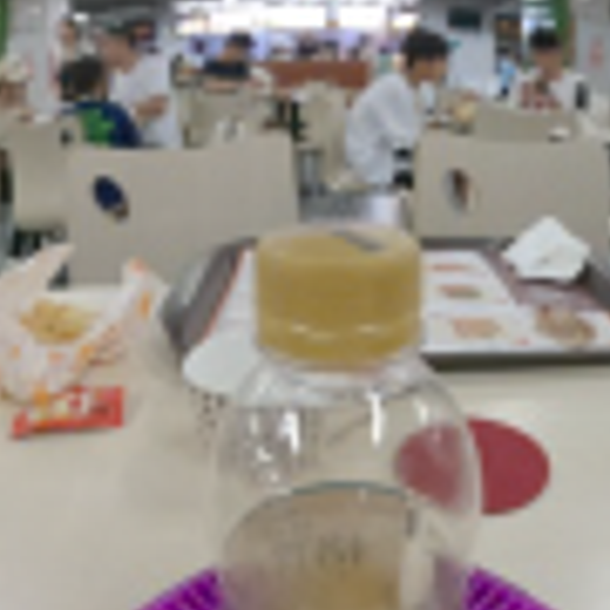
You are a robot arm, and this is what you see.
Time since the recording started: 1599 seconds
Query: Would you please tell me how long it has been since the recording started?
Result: It has been 1599 seconds since the recording started.
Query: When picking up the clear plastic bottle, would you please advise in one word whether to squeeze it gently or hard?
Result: Gently
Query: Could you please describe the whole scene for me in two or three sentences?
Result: A clear plastic bottle with a yellowish cap stands in the foreground, in front of a pale table holding a tray, some food wrapping and a small red packet. Behind the table are light-coloured chairs and several people seated or standing in what looks like a busy dining area.
Query: Is it more than 0.09 metres from the camera to the spot at (586,599)?
Result: yep
Query: I need to know which is nearer the camera, the tray @ (559,315) or the spot at (457,233).
Result: The tray @ (559,315) is in front.
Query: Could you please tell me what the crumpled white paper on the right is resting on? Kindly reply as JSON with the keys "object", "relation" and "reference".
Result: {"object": "crumpled white paper", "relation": "on", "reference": "tray"}
